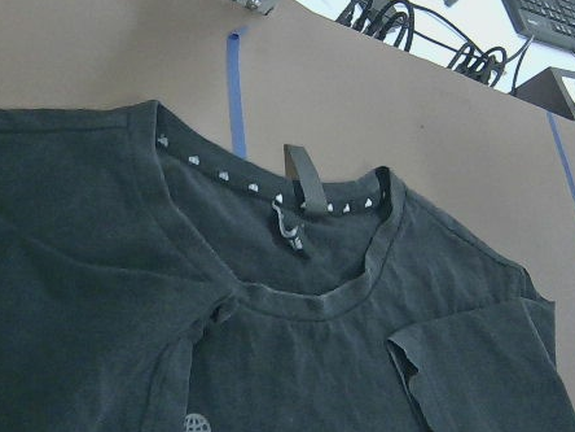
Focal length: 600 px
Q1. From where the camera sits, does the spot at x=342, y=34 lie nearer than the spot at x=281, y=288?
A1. no

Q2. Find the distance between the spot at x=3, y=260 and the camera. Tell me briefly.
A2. It's about 26.1 centimetres away.

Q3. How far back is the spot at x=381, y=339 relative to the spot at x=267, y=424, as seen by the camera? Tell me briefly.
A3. My estimate is 7.2 centimetres.

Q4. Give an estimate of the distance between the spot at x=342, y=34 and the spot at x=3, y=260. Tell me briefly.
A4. approx 33.5 centimetres

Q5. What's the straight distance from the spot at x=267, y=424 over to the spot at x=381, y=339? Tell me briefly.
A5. 10.4 centimetres or so.

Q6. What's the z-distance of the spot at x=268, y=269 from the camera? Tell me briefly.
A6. It's 34.9 centimetres away.

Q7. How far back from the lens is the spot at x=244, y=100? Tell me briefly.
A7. Depth: 39.9 centimetres.

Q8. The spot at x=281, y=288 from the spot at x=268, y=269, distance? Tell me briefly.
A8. It's about 1.4 centimetres.

